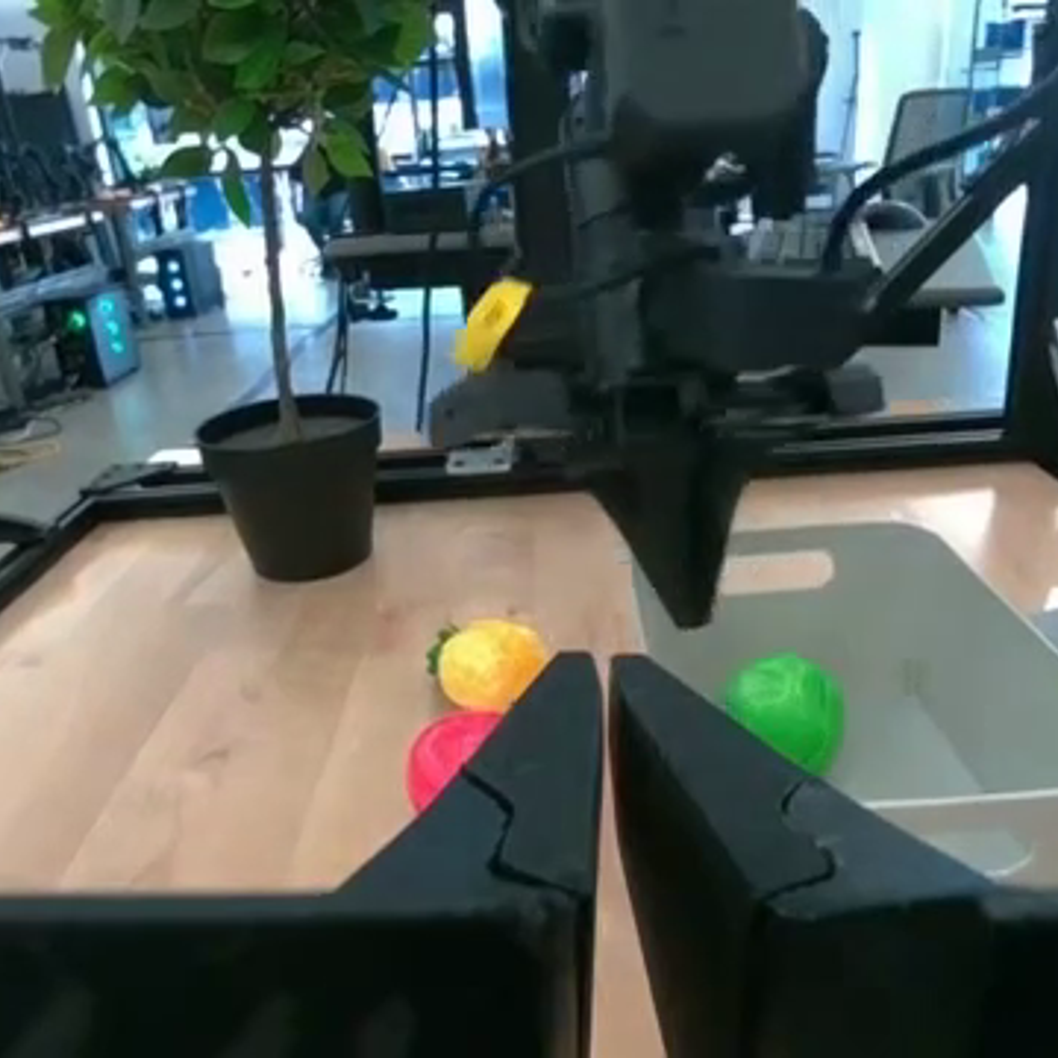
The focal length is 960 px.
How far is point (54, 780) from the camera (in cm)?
44.3
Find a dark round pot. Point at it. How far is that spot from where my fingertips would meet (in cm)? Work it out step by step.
Where the fingertips would meet: pixel (610, 704), depth ≈ 11.0 cm
Dark round pot: pixel (295, 483), depth ≈ 58.6 cm
Forward = object depth − fingertip depth = 58.6 − 11.0 = 47.6 cm
Right of the fingertips ≈ -14.9 cm
Down from the fingertips ≈ -5.3 cm
Distance = √(forward² + right² + down²) = √(47.6² + (-14.9)² + (-5.3)²) = 50.2 cm
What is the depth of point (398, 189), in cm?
119.1
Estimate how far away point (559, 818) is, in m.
0.068
